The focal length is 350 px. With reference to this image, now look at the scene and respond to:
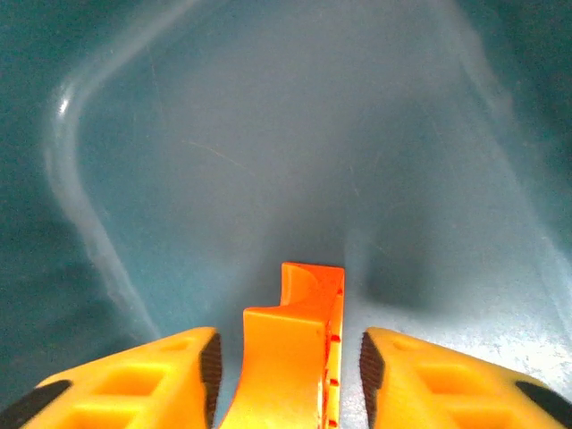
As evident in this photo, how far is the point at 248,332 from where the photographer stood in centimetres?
7.7

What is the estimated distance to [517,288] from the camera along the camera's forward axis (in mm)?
91

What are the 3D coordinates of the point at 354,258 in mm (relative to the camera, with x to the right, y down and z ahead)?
(19, 14, 102)

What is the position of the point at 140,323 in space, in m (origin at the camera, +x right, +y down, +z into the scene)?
(-0.054, 0.041, 0.127)

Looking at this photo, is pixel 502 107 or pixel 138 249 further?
pixel 138 249

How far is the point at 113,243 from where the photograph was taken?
12.4 cm

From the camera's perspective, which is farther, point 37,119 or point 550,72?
point 37,119

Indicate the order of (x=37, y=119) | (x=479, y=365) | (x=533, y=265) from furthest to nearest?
(x=37, y=119), (x=533, y=265), (x=479, y=365)

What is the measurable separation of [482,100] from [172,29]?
0.087 metres

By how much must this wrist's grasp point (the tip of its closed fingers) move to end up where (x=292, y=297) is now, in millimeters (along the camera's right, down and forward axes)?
(1, -10, 11)

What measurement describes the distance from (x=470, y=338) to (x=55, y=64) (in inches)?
5.60

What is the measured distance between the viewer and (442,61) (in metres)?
0.085

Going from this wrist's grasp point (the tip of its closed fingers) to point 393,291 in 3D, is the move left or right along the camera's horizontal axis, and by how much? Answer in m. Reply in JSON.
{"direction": "right", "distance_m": 0.030}

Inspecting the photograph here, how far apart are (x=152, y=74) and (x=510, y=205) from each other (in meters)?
0.108

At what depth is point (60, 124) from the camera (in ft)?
0.376

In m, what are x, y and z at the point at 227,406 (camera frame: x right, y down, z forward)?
(-0.023, 0.071, 0.126)

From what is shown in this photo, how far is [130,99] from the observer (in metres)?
0.111

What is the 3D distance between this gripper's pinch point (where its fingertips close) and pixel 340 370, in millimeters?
28

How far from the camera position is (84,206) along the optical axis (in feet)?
0.403

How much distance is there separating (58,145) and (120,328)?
67 millimetres

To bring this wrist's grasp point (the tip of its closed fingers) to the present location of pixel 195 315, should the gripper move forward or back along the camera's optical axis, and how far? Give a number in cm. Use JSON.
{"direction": "forward", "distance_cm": 2.8}

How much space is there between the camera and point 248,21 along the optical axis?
9.6 cm

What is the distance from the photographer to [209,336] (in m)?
0.083

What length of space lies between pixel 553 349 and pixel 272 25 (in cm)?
11.5

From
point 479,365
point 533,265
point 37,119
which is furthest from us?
point 37,119
